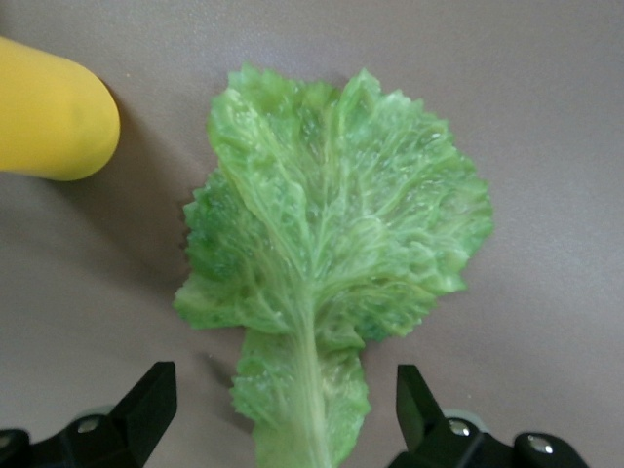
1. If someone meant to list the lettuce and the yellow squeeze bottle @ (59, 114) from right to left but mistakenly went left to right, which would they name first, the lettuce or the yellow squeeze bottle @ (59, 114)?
the yellow squeeze bottle
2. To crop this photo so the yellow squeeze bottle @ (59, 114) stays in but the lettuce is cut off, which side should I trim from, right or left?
right
